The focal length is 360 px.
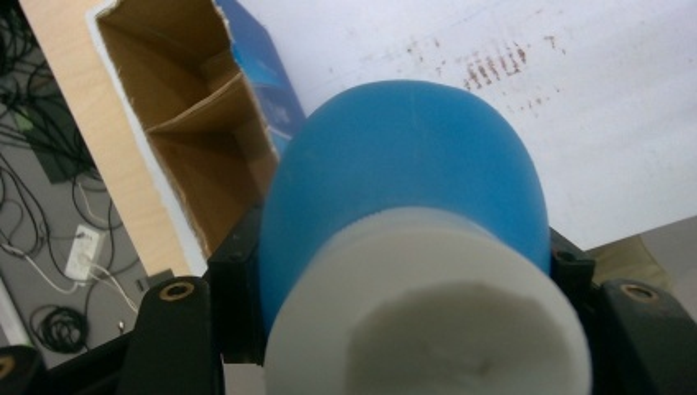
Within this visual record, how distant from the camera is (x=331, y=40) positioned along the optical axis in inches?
16.65

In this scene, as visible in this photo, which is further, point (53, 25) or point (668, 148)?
point (53, 25)

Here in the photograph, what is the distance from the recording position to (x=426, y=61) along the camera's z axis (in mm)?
412

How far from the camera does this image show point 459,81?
16.14 inches

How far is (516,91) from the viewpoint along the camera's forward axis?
40.3 centimetres

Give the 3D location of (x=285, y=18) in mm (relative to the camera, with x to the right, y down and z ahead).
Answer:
(-75, -215, 427)

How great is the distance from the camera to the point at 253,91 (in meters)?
0.280

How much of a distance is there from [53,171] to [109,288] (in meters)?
0.420

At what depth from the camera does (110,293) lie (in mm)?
1206

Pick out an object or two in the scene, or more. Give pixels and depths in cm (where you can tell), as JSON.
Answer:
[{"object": "bottle", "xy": [410, 190]}, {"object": "box", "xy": [194, 140], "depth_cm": 35.6}]

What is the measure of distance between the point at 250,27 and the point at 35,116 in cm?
110.3

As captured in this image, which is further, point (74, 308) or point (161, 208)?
point (74, 308)

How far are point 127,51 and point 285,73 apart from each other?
0.168 meters

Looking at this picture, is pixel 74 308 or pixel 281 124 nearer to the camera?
pixel 281 124

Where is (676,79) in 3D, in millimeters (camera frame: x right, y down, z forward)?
(353, -126, 379)

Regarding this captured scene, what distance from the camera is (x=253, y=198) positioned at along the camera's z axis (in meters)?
0.428

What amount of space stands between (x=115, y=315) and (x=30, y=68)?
2.675 feet

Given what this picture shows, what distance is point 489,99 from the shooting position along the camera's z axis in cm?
40.8
